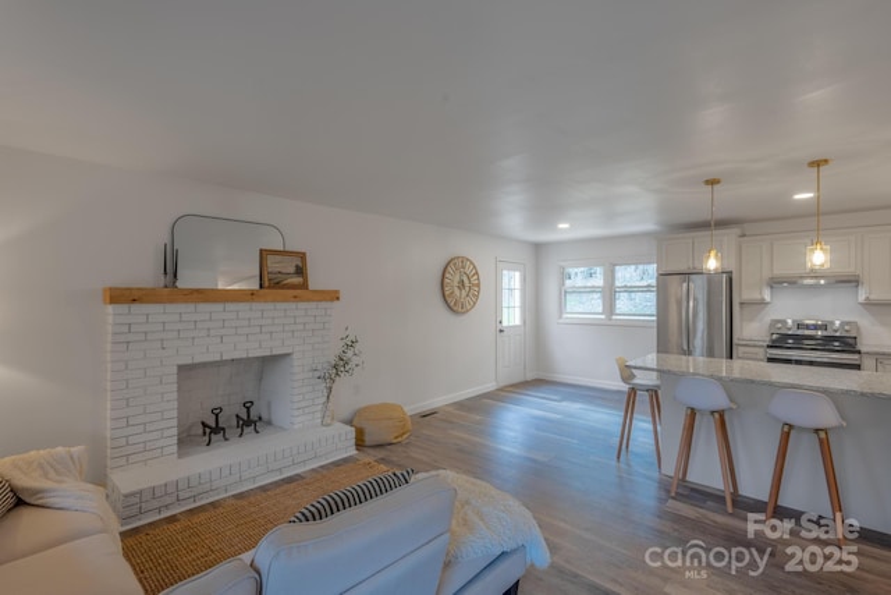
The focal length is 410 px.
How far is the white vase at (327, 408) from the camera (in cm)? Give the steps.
Edge pixels: (327, 396), (327, 425)
Physical size across the line of sight ≈ 29.2 cm
Size in pixels = 425 - 396 = 29 px
Distance = focal length × physical size / size in pixels = 410 × 29.2 / 29 = 412.8 cm
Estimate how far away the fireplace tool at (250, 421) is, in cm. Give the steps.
Edge pixels: (243, 402), (243, 436)
Physical size across the line of sight ≈ 31.7 cm
Size in pixels = 436 - 402 = 34 px
Distance = focal length × physical size / size in pixels = 410 × 31.7 / 34 = 382.3 cm
